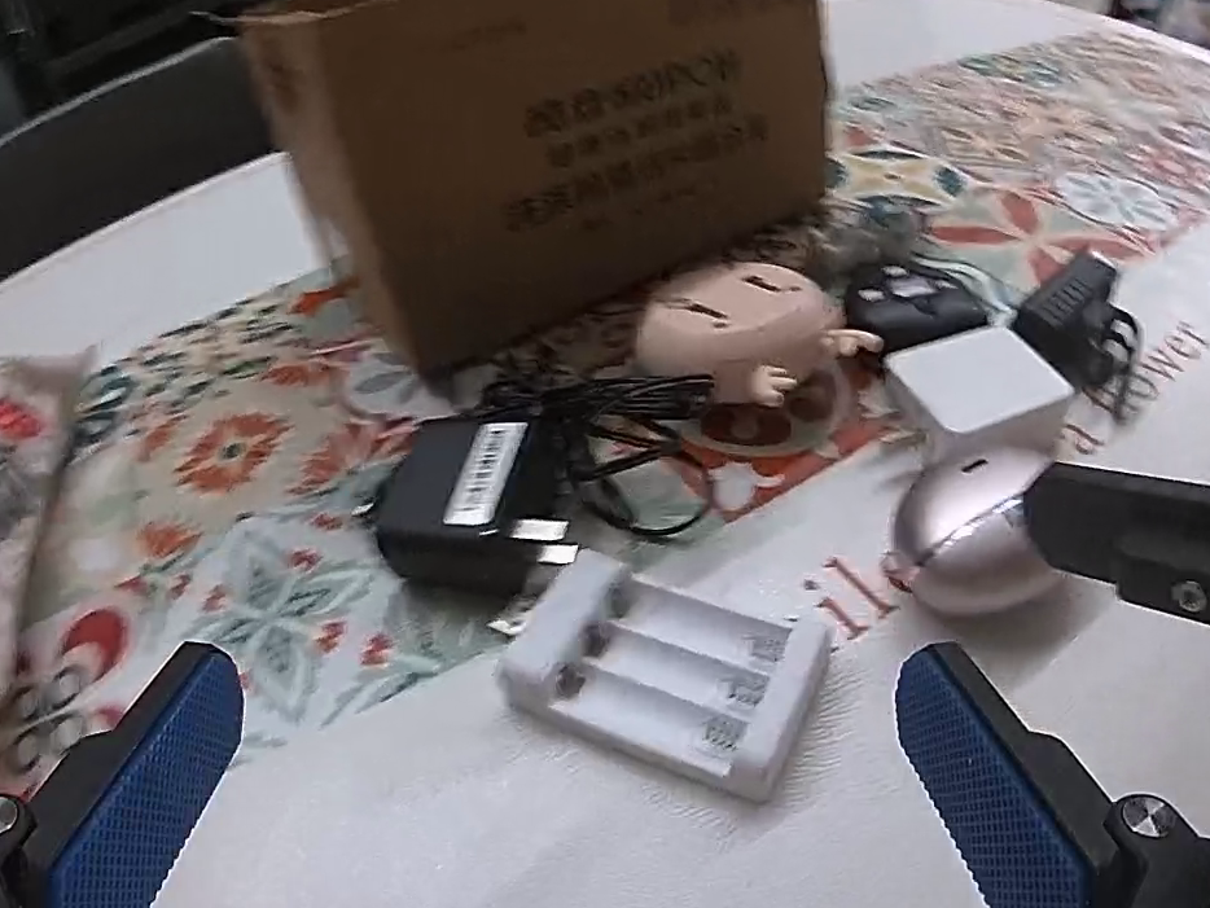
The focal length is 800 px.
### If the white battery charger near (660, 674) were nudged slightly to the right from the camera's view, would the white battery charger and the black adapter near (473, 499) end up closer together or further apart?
further apart

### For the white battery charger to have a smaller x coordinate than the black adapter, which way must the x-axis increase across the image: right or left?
left

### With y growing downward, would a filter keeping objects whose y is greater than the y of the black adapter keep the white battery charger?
yes

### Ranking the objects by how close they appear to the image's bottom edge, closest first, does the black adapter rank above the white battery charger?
no

